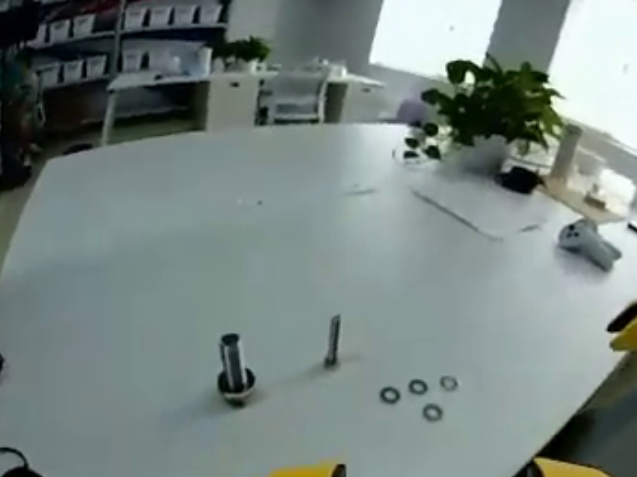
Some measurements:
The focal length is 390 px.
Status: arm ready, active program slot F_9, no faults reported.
### The white table at column 168, row 269 is how far from the camera in inches?
20.0

### Judging from the image, how far is the white table at column 168, row 269 from the potted plant at column 496, row 122 in inches?
37.3

### What's the camera depth reading for the slim bolt at column 332, row 339 in inches?
14.3

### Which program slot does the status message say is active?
Slot F_9

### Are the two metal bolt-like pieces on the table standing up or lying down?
Standing upright

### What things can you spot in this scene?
A white table, two metal bolt-like pieces, four small rings, a game-controller-like object, green plants, a chair and shelves with white bins.

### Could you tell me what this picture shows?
A large white table in a bright room holds two upright metal pieces and some small rings, with a leafy plant and shelves farther back.

